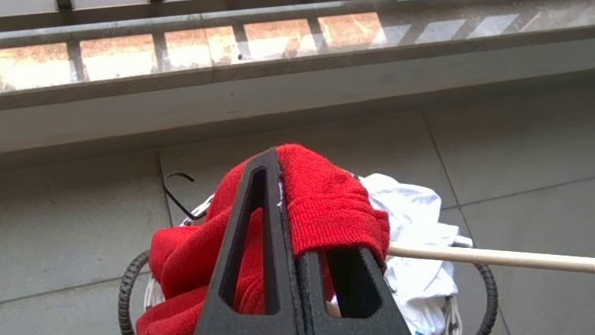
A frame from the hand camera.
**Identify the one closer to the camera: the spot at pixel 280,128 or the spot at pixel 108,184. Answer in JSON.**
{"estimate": "spot at pixel 108,184"}

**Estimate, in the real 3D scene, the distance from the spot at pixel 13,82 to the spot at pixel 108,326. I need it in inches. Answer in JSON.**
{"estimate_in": 17.1}

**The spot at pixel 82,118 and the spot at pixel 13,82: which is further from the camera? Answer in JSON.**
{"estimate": "spot at pixel 82,118"}

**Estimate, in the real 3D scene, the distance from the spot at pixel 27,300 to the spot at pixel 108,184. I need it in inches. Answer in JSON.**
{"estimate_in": 9.7}

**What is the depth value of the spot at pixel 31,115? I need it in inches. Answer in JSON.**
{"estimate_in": 28.2}

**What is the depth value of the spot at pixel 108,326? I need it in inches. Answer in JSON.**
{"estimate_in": 32.3}

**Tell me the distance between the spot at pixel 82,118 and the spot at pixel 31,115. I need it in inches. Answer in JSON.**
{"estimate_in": 3.1}

